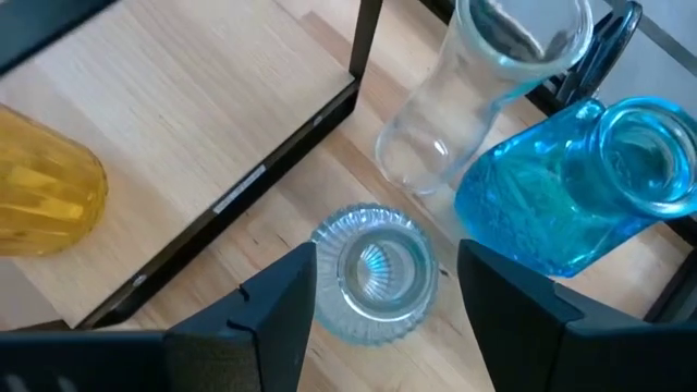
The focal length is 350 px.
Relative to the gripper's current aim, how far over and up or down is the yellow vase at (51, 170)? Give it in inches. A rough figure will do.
That's 5 in left and 1 in up.
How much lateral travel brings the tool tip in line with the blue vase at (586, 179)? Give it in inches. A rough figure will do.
From here, 3 in right.
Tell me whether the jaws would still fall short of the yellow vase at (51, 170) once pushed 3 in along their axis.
No.
